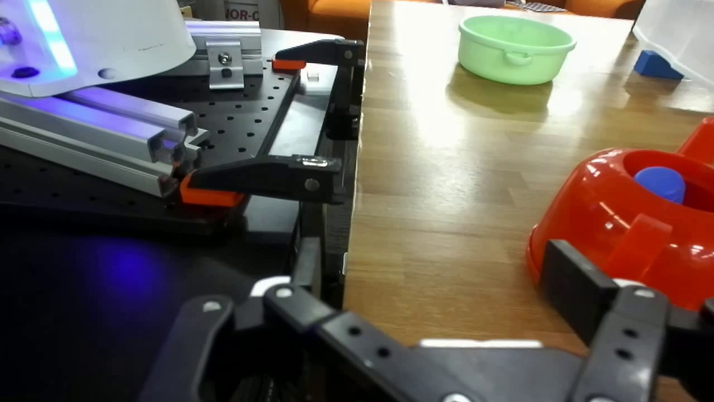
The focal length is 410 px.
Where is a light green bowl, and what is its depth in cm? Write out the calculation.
Pixel: (514, 49)
Endpoints: (459, 44), (565, 57)
Size in pixels = sqrt((565 - 459)^2 + (57 - 44)^2) = 107 px
True size ≈ 13.5 cm
Depth = focal length * true size / size in pixels = 410 * 13.5 / 107 = 51.7 cm
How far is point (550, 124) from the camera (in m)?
0.46
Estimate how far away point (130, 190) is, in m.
0.28
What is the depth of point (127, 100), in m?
0.28
